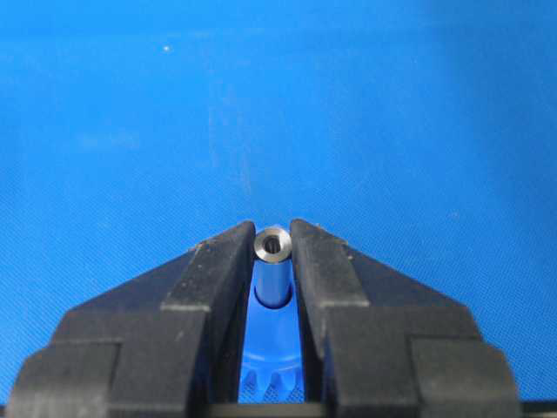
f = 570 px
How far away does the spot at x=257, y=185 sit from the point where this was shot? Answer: around 26 cm
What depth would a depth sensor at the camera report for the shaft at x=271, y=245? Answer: around 16 cm
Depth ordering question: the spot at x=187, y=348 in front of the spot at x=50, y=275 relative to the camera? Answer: yes
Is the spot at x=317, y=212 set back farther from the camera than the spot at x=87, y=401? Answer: yes
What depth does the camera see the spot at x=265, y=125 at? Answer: around 28 cm
